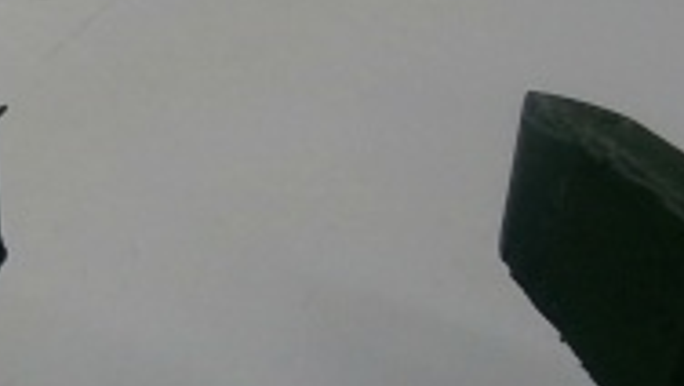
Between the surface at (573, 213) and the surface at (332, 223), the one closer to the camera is the surface at (573, 213).
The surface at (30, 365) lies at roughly 0.160 meters from the camera.
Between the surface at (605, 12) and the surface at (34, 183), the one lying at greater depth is the surface at (605, 12).
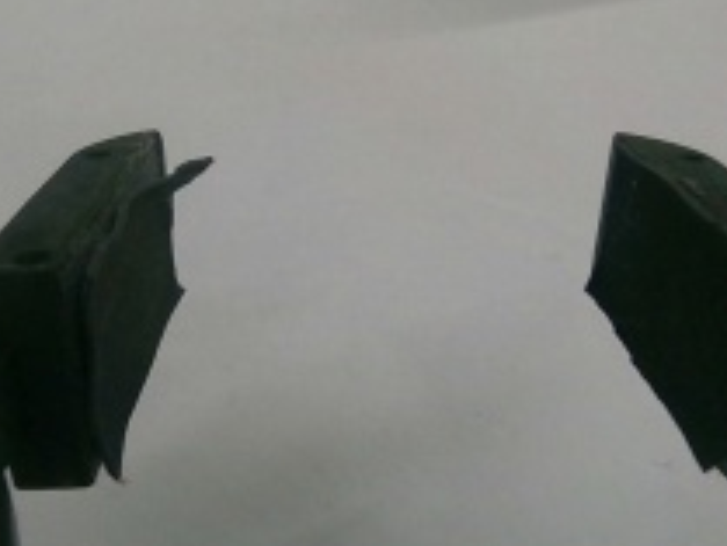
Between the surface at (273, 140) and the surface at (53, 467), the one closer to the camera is the surface at (53, 467).
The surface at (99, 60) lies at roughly 0.205 meters from the camera.
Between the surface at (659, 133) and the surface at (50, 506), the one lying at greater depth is the surface at (659, 133).
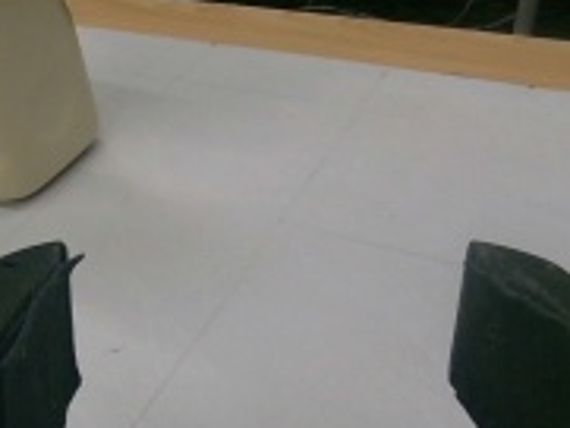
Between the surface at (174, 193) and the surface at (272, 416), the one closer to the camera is the surface at (272, 416).
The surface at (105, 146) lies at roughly 0.376 meters from the camera.
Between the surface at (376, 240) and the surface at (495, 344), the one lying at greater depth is the surface at (376, 240).
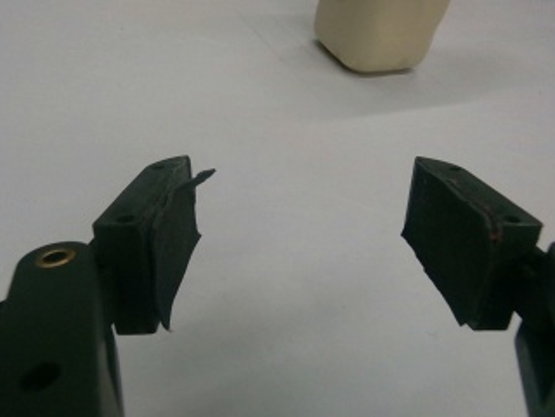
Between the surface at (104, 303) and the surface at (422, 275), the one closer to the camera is the surface at (104, 303).
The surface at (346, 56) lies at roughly 0.291 meters from the camera.
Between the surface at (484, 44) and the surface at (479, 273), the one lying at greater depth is the surface at (484, 44).
